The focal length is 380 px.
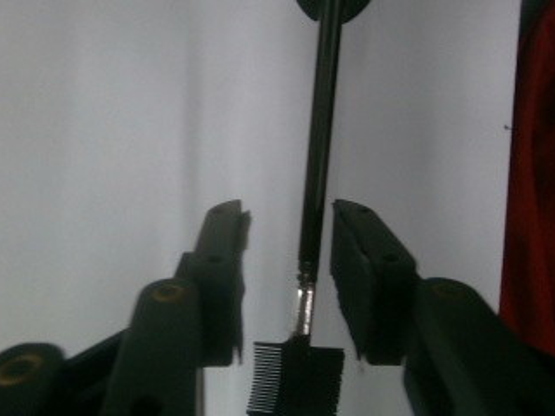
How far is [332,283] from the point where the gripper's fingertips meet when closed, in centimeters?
5.6

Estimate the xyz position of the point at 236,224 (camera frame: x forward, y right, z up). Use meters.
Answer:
(0.096, -0.011, -0.004)

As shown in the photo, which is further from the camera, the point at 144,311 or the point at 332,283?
the point at 332,283

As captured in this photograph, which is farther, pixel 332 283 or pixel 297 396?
pixel 332 283

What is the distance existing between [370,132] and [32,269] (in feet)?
0.505

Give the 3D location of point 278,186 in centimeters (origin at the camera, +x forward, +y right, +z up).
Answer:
(16.1, 0.0, 0.9)

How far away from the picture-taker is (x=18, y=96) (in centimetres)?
15.0

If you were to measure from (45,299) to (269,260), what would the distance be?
94 millimetres

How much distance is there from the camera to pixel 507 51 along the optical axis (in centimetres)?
17.4

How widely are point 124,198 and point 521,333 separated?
0.232m

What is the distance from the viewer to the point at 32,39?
0.152 meters

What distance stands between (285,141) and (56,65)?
103 millimetres

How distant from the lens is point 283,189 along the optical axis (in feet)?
0.528

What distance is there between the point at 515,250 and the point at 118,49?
0.755 feet

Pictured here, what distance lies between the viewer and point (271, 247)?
159 millimetres

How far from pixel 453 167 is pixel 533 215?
0.082 meters

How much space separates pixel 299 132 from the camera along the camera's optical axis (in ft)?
0.535

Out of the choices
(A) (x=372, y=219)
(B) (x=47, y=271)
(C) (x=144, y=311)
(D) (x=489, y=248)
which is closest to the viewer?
(C) (x=144, y=311)

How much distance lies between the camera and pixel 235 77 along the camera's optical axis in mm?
161

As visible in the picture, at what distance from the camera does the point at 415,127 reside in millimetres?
168

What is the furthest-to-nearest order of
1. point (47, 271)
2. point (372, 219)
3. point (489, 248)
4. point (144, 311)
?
point (489, 248), point (47, 271), point (372, 219), point (144, 311)

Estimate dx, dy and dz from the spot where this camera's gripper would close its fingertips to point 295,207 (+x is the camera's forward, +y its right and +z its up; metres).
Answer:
(0.047, 0.006, 0.008)

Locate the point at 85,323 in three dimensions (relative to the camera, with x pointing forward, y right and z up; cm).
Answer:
(14.9, -7.9, -4.8)

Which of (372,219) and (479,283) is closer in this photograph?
(372,219)

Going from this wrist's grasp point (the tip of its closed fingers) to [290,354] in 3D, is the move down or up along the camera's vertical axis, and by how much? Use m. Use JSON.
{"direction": "down", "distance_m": 0.026}

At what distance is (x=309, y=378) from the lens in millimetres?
86

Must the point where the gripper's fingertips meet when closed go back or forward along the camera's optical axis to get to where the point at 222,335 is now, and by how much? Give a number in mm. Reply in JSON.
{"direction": "back", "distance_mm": 37}
